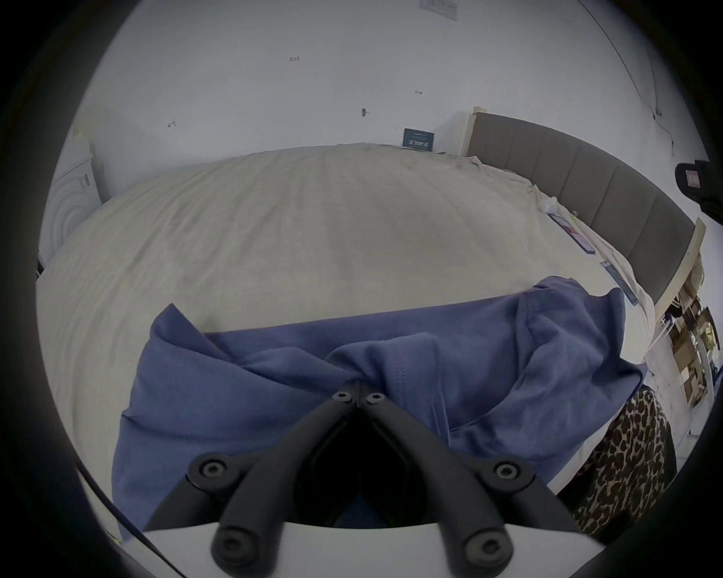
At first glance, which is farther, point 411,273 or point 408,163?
point 408,163

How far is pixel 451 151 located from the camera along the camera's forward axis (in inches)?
39.28

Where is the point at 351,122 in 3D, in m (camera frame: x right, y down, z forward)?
(-0.054, -0.805, 0.824)

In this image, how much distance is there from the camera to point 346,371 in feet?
0.379

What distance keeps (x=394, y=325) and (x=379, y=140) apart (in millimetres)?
1097

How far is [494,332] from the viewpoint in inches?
5.80

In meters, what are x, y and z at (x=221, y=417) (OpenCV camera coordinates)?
(-0.083, 0.075, 0.093)

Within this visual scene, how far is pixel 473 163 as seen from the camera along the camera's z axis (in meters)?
0.753

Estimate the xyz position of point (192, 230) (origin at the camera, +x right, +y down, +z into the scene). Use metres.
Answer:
(-0.240, -0.083, 0.233)

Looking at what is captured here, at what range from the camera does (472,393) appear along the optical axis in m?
0.122

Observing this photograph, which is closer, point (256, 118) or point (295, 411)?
point (295, 411)

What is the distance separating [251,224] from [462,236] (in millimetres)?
285

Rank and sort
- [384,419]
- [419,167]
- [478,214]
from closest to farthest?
[384,419], [478,214], [419,167]

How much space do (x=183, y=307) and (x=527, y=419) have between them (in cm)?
28.2

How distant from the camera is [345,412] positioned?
0.078m

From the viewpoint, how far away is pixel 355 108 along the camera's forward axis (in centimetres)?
77.7

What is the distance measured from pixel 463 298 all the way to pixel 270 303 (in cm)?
17.4

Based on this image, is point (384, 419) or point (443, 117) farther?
point (443, 117)

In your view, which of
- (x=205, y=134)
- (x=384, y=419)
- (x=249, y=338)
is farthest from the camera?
(x=205, y=134)

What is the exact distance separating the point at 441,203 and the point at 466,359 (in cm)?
30.4

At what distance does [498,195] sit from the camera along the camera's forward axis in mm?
454

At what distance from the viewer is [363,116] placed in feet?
2.657

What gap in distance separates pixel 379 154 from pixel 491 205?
17.57 inches
